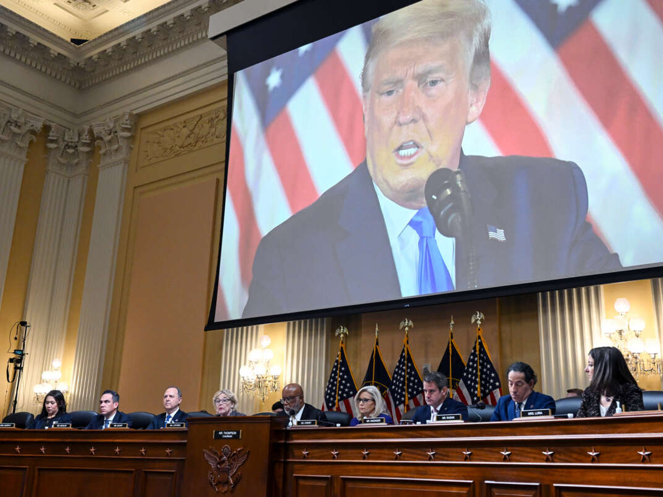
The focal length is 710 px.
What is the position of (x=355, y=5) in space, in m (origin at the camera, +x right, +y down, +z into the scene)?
(0.26, -2.56, 7.46)

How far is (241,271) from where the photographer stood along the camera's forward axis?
7.73m

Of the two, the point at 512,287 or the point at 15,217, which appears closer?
the point at 512,287

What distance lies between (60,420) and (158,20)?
20.5ft

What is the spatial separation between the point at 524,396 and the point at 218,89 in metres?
6.63

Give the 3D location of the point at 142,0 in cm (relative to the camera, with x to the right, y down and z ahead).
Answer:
(-284, -372, 1073)

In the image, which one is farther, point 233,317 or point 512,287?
point 233,317

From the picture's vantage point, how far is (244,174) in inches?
316

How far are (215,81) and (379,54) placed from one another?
10.4 ft

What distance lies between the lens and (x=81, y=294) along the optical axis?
1041 centimetres

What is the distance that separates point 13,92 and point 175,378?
5.12 metres

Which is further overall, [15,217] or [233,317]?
[15,217]

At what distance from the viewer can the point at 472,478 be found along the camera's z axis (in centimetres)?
356

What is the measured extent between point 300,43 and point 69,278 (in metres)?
5.19

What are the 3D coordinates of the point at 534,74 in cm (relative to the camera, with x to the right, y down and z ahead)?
(173, -149, 602)

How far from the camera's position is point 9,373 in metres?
9.80

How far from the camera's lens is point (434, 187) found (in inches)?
252

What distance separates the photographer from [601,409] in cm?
374

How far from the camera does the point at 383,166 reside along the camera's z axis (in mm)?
6850

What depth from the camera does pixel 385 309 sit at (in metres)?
6.37

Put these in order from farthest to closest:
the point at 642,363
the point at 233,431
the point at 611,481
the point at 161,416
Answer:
the point at 161,416, the point at 642,363, the point at 233,431, the point at 611,481

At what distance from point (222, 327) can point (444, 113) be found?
129 inches

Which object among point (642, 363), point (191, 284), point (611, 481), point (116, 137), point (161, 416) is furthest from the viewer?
point (116, 137)
